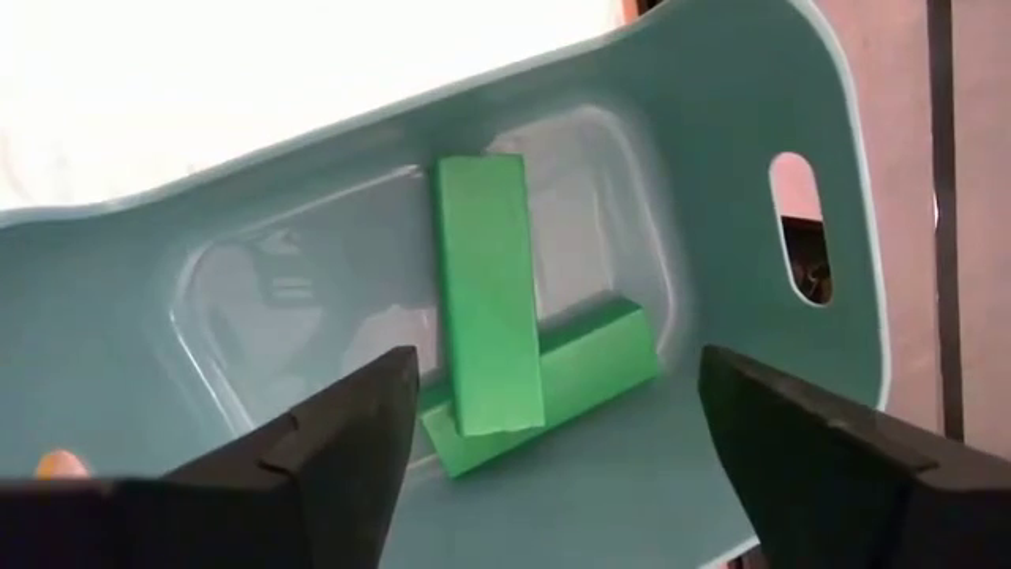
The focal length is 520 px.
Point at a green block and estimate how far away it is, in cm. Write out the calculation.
Position in the image: (482, 214)
Edge pixels: (477, 156), (499, 432)
Apparent span = √((499 − 477)² + (432 − 156)²) = 277 px
True span ≈ 9.2 cm
Depth = focal length × true span / apparent span = 520 × 9.2 / 277 = 17.3 cm
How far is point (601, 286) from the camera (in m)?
0.204
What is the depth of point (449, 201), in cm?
16.3
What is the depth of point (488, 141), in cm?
18.3
